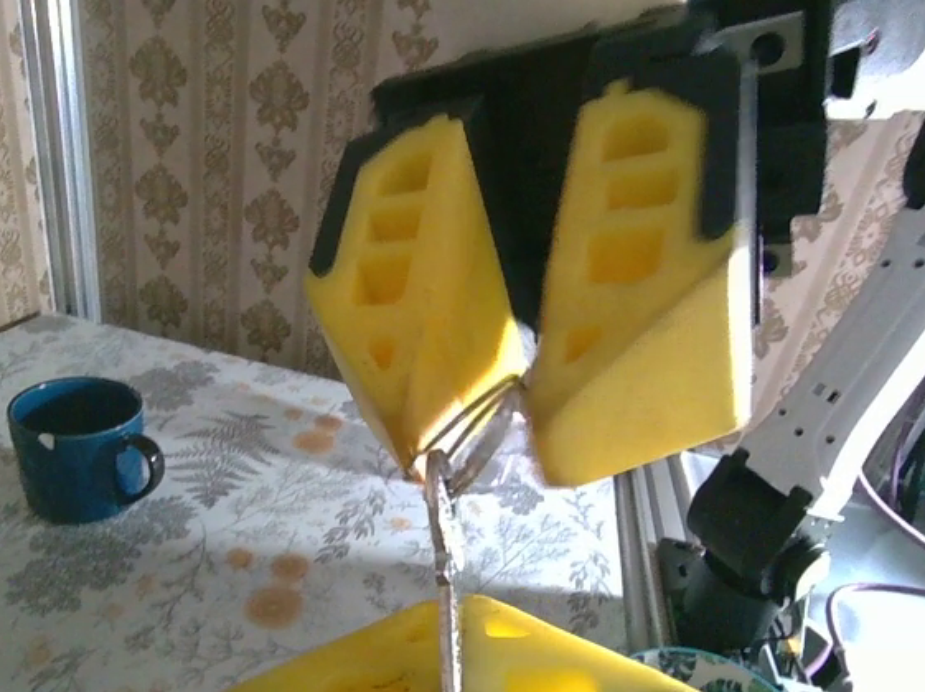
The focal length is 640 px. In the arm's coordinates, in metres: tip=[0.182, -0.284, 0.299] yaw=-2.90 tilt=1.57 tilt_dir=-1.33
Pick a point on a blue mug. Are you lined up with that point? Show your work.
Blue mug: at (88, 462)
Where the gripper would land if lowered vertically: below the picture
Offset right in the picture ~ -0.233 m
Offset up in the picture ~ 0.319 m
Picture right, in the arm's axes = (cos(yaw), sin(yaw)) = (cos(-2.90), sin(-2.90)) = (-0.971, -0.239)
Picture up, in the arm's axes = (-sin(yaw), cos(yaw)) = (0.239, -0.971)
Move = offset right * picture right + offset up * picture up = -0.233 * (-0.971, -0.239) + 0.319 * (0.239, -0.971) = (0.302, -0.254) m
New position = tip + move = (0.182, -0.284) + (0.302, -0.254) = (0.484, -0.538) m
Distance to move = sqrt(0.302**2 + (-0.254)**2) = 0.395 m
Lined up (within 0.02 m)? 0.395 >= 0.02, so no
